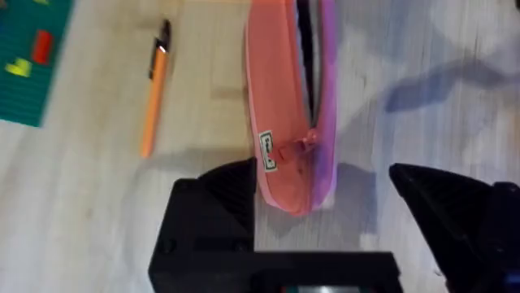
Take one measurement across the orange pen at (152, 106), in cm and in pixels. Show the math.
Real size ~ 14.6 cm
Endpoints: (144, 157), (166, 20)
Apparent size = sqrt((166 - 144)**2 + (157 - 20)**2) = 139 px
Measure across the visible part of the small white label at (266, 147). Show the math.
Real size ~ 3.5 cm
Endpoints: (264, 132), (271, 171)
Apparent size = sqrt((271 - 264)**2 + (171 - 132)**2) = 40 px
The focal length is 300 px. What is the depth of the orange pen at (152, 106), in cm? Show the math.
Depth = focal length * real size / apparent size = 300 * 14.6 / 139 = 31.5 cm
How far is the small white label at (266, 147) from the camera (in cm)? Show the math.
Depth = focal length * real size / apparent size = 300 * 3.5 / 40 = 26.2 cm
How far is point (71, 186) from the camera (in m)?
0.305
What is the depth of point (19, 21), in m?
0.307
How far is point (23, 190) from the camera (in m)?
0.303
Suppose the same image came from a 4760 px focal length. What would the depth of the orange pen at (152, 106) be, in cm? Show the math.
Depth = focal length * real size / apparent size = 4760 * 14.6 / 139 = 500.0 cm
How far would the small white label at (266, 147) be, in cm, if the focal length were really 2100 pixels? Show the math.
Depth = focal length * real size / apparent size = 2100 * 3.5 / 40 = 183.8 cm
